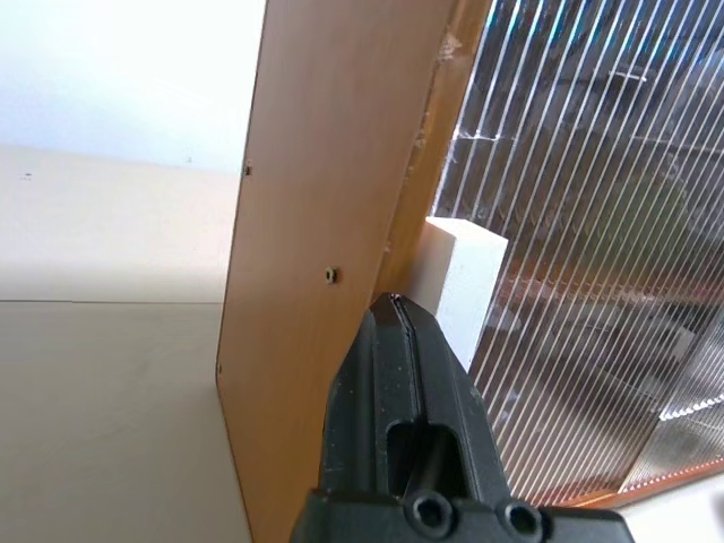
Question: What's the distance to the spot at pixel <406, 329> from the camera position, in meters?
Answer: 0.087

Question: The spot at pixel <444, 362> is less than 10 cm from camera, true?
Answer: Yes.

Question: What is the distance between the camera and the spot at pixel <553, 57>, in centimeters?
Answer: 11.0

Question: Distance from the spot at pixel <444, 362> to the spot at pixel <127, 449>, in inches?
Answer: 7.3

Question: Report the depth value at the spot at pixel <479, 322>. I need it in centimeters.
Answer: 11.0

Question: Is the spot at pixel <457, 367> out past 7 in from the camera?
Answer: No.

